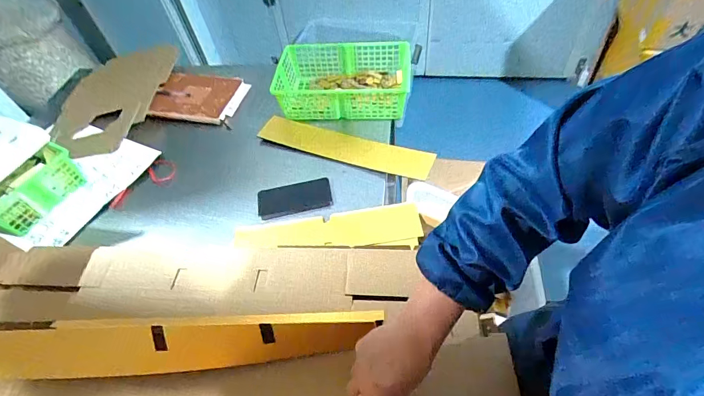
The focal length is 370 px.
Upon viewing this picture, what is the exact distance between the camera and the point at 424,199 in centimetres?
115.1

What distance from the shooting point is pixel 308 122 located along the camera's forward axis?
3.079ft

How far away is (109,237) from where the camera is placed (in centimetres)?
79.0

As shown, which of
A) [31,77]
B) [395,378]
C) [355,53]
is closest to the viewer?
[395,378]

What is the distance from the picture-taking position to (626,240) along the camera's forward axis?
0.224 m

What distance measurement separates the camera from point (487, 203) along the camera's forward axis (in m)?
0.378

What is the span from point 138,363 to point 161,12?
74.14 inches

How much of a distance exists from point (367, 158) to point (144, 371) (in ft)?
1.982

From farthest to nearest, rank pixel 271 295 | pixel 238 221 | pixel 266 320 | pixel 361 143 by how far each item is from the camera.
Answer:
pixel 361 143
pixel 238 221
pixel 271 295
pixel 266 320

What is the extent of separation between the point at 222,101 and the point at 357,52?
0.383 m

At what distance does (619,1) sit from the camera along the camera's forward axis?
162.1cm

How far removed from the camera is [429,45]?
1.772 meters

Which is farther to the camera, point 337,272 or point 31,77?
point 31,77

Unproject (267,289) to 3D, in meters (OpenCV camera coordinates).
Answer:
(-0.136, 0.147, 0.591)

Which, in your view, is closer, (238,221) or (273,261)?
(273,261)

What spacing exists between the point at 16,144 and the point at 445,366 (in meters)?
0.957

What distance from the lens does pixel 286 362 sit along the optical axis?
1.663ft

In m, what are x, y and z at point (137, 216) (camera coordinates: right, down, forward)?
(-0.474, 0.041, 0.810)

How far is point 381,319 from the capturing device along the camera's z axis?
0.467 m

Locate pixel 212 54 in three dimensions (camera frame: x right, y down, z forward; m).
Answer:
(-0.924, -0.950, 2.431)

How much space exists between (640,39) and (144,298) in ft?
5.971

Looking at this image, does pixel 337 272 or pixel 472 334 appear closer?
pixel 472 334

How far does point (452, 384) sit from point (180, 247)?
569 millimetres
